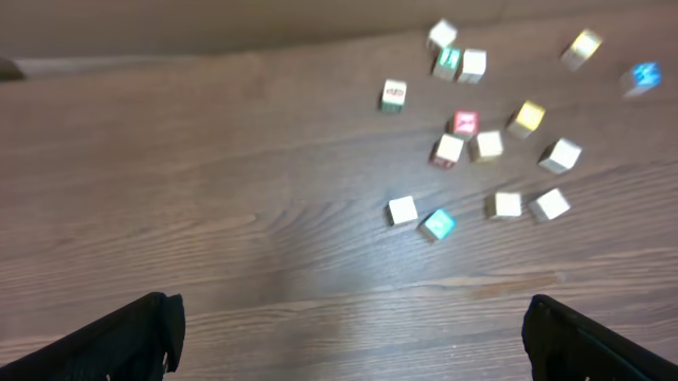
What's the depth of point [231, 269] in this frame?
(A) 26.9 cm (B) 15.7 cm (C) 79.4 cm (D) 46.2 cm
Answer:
D
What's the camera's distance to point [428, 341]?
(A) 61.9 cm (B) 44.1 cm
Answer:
B
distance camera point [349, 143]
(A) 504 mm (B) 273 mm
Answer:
A
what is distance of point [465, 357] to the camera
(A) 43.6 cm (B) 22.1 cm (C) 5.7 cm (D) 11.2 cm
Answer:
A
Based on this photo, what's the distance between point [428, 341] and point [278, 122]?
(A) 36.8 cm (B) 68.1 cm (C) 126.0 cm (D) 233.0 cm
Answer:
A
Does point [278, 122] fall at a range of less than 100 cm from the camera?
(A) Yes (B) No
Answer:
A
